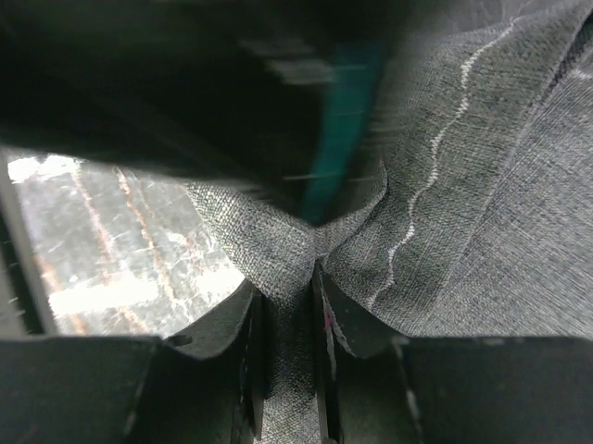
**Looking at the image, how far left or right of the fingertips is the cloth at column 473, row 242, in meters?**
0.068 meters right.

